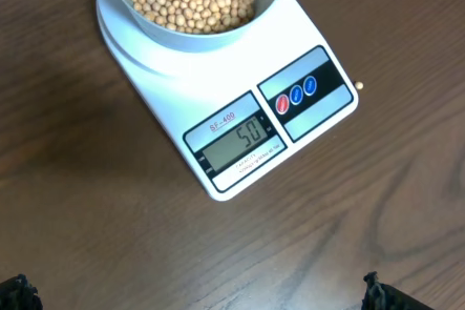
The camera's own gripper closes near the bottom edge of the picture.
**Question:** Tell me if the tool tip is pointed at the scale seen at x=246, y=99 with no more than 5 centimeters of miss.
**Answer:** yes

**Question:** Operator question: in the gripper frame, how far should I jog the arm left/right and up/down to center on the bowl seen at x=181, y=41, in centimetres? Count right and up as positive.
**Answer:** -1.4, 5.7

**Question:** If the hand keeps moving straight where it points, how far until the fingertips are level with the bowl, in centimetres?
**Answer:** 16.5

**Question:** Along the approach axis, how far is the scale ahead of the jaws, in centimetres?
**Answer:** 20.1

